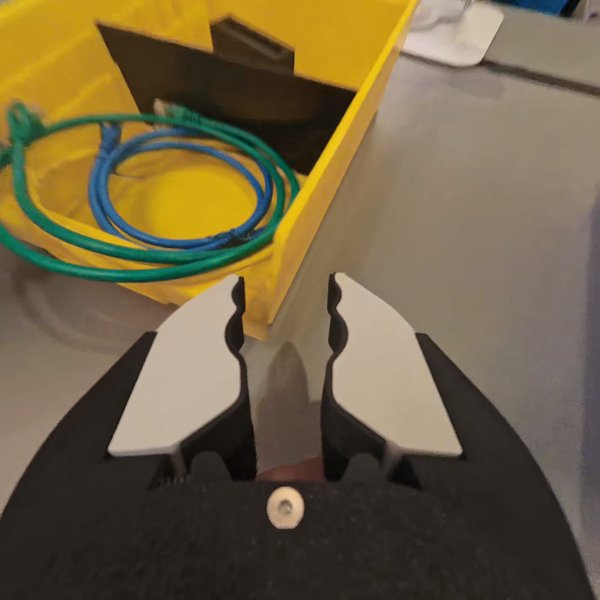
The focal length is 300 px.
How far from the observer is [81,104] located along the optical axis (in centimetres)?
21.1

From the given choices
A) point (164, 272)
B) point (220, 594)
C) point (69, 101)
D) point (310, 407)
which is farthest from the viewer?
point (69, 101)

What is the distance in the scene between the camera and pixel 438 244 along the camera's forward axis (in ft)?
0.76

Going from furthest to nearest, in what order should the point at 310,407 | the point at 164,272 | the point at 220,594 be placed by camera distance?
the point at 310,407 → the point at 164,272 → the point at 220,594

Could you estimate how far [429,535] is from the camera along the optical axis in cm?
4.7

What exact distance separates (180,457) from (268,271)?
0.09m

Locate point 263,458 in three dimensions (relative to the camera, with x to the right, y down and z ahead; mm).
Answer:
(-20, 84, 158)

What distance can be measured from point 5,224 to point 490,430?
246mm

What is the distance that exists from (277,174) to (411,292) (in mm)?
125

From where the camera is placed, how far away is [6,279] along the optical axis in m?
0.20

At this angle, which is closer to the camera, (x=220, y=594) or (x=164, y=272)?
(x=220, y=594)

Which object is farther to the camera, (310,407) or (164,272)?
(310,407)

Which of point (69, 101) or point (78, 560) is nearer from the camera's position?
point (78, 560)

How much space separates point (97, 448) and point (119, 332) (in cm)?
14.6

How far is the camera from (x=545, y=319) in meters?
0.20

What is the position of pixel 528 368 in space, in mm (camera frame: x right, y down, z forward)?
(138, 42, 189)

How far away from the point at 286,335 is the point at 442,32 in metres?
0.44

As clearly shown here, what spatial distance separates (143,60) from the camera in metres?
0.21

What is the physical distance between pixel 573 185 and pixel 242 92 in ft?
0.93

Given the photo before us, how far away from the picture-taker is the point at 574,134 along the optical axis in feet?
0.98

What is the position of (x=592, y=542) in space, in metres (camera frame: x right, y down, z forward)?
(0.140, 0.117, 0.150)

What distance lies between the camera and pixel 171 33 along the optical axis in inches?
10.25

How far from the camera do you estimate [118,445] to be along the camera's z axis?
0.199ft
